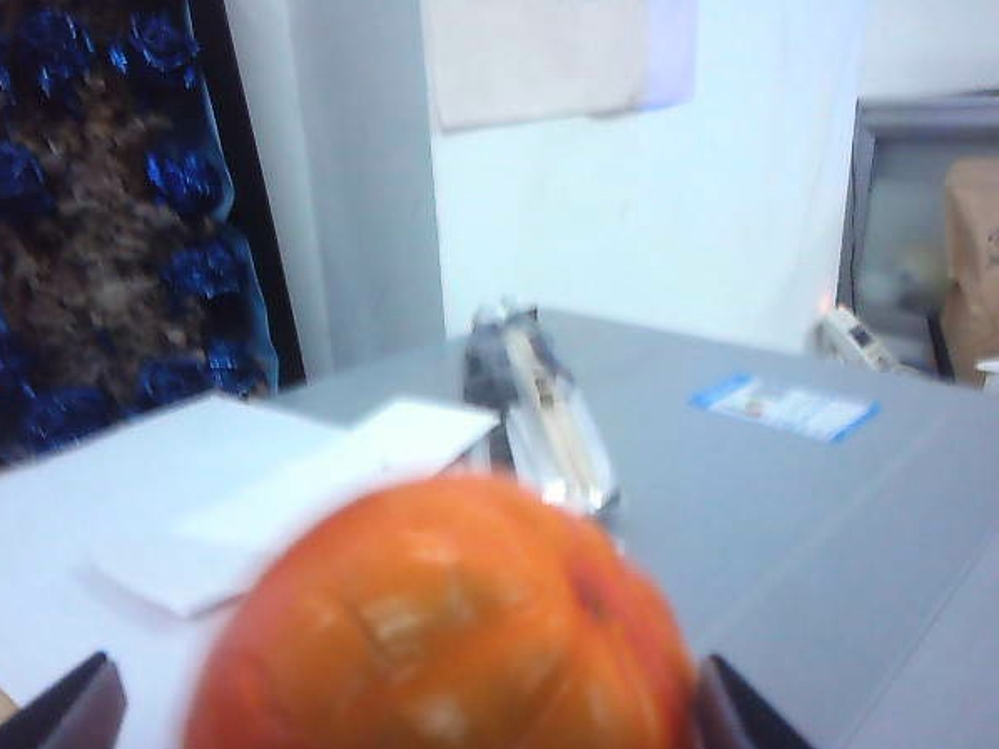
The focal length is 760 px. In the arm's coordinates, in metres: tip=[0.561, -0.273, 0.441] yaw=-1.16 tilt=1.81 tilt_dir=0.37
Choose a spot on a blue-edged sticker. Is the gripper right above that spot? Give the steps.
Blue-edged sticker: at (801, 410)
Going straight down, the gripper lands at: (404, 665)
Offset right in the picture ~ 0.140 m
Offset up in the picture ~ 0.223 m
Picture right, in the arm's axes = (cos(yaw), sin(yaw)) = (cos(-1.16), sin(-1.16)) = (0.399, -0.917)
Picture up, in the arm's axes = (-sin(yaw), cos(yaw)) = (0.917, 0.399)
Move = offset right * picture right + offset up * picture up = 0.140 * (0.399, -0.917) + 0.223 * (0.917, 0.399) = (0.260, -0.039) m
Target = tip + move = (0.561, -0.273) + (0.260, -0.039) = (0.821, -0.312) m
Distance to move = sqrt(0.260**2 + (-0.039)**2) = 0.263 m
Lined up (within 0.02 m)? 0.263 >= 0.02, so no
